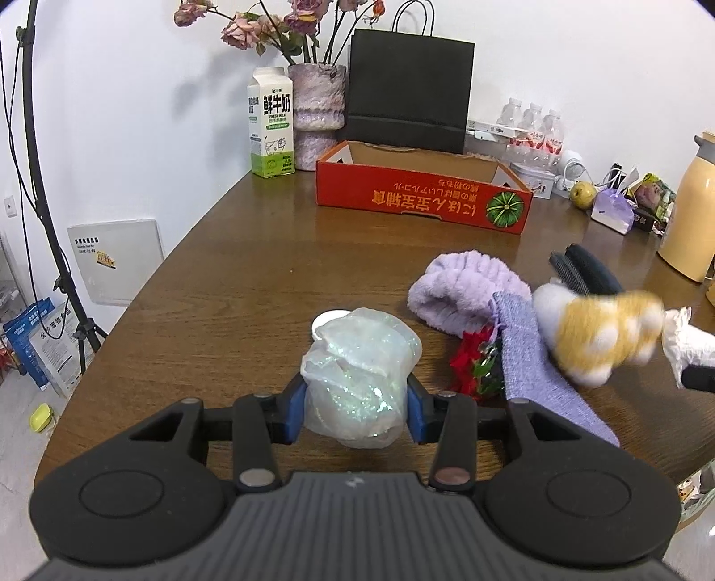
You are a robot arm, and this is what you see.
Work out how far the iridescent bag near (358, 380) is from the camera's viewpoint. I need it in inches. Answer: It's roughly 4.7 inches from the lens.
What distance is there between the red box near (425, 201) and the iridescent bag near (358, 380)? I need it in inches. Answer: Somewhere around 15.6 inches.
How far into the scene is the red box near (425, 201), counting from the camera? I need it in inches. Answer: Roughly 18.2 inches from the viewpoint.
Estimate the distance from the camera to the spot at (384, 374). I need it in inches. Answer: It's roughly 4.8 inches from the lens.
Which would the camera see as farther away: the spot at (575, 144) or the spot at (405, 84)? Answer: The spot at (575, 144) lies farther out.
